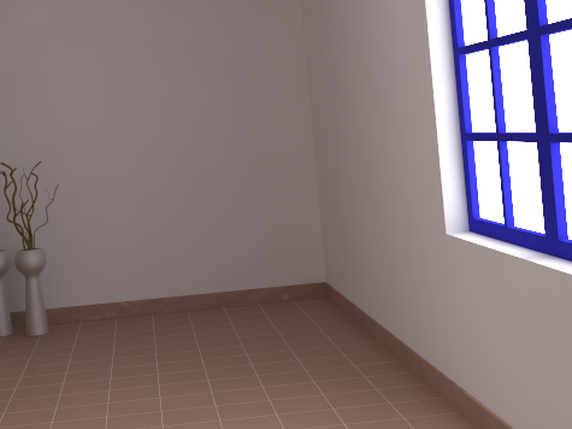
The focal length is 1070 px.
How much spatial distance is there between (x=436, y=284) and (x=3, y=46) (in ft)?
12.2

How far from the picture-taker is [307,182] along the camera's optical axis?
7292 mm

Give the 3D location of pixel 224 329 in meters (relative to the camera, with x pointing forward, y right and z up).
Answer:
(6.47, -0.37, -0.69)

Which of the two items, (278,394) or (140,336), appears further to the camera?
(140,336)

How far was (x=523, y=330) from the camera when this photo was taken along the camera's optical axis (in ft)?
11.8

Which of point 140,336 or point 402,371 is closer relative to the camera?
point 402,371

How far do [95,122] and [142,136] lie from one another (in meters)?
0.33

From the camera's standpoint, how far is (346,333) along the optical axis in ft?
20.0

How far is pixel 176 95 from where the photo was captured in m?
7.12

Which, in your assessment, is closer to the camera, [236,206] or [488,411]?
[488,411]

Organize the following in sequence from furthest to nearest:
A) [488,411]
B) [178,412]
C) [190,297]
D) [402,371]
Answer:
1. [190,297]
2. [402,371]
3. [178,412]
4. [488,411]

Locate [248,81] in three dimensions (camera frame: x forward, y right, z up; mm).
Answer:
(7186, -251, 899)

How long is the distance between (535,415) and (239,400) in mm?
1597

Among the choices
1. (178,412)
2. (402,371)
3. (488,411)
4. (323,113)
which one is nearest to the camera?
(488,411)

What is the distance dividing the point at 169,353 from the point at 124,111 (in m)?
1.93

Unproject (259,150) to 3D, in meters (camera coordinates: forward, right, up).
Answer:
(7.23, -0.18, 0.44)

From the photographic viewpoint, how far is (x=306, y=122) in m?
7.26

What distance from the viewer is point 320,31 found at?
259 inches

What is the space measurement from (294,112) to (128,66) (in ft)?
3.83

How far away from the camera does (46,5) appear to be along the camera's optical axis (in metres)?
6.96

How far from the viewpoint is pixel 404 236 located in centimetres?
504

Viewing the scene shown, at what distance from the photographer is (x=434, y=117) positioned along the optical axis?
433 centimetres

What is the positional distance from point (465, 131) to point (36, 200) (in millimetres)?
3655
